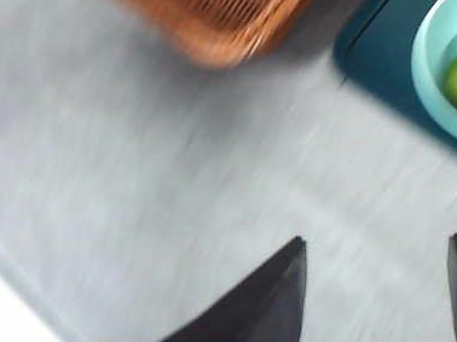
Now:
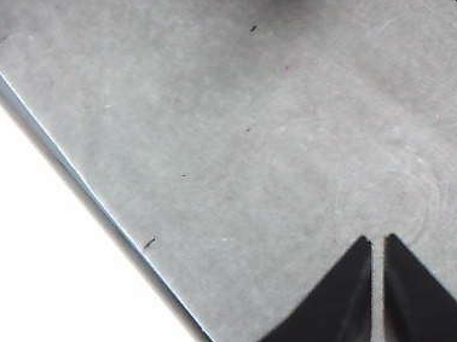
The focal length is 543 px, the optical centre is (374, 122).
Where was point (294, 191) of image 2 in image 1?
hidden
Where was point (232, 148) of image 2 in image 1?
[181, 266]
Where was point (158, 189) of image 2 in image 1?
[115, 312]
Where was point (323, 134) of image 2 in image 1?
[265, 246]
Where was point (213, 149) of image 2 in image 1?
[163, 268]
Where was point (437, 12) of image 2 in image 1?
[360, 117]
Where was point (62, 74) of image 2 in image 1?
[9, 201]
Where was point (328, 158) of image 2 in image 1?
hidden
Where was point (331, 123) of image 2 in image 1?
[272, 234]
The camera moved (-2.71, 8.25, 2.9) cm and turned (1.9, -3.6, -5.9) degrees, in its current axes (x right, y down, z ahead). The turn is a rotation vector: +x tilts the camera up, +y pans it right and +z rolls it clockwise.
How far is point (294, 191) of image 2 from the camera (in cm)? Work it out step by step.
Match in image 1: hidden, so can't triangulate
Estimated depth ~ 33.5 cm
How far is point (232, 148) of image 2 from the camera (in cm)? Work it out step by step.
Match in image 1: (181, 266)
Lens distortion: small
Without the rotation = (181, 266) rotated by (-1.9, 3.6, 5.9) degrees = (203, 263)
Disparity in y = 263 - 148 = 115 px
Pixels from centre = 263 - 122 = 141 px
Depth = (focal length * move down - pixels from centre * move ahead) / disparity = (543 * 8.25 - 141 * 2.9) / 115 = (4479.75 - 408.9) / 115 = 4070.85 / 115 = 35.4 cm
